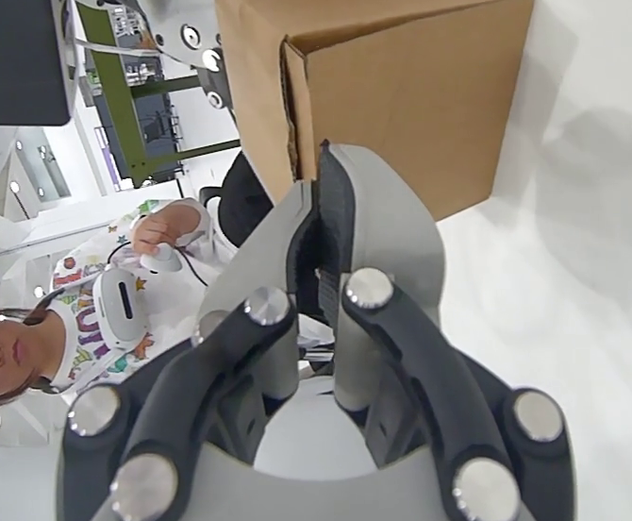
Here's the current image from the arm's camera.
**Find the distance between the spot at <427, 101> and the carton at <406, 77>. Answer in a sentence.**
The real-world distance between the spot at <427, 101> and the carton at <406, 77> is approximately 1.3 centimeters.

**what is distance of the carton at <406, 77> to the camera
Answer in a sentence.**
The estimated depth of the carton at <406, 77> from the camera is 12.2 centimeters.

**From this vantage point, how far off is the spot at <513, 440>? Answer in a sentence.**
The distance from the camera to the spot at <513, 440> is 7.1 centimeters.

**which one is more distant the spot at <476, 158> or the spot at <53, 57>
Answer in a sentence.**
Between the spot at <476, 158> and the spot at <53, 57>, the greater distance from the camera belongs to the spot at <476, 158>.

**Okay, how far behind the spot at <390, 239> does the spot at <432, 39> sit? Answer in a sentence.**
The front-to-back separation from the spot at <390, 239> back to the spot at <432, 39> is 2.0 centimeters.

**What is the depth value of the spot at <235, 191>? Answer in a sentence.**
Seen from the camera, the spot at <235, 191> lies at a depth of 73.6 centimeters.

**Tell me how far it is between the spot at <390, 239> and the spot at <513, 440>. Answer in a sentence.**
The real-world distance between the spot at <390, 239> and the spot at <513, 440> is approximately 4.3 centimeters.

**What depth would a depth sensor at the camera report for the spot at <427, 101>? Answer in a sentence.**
In camera coordinates, the spot at <427, 101> has a depth of 13.1 centimeters.

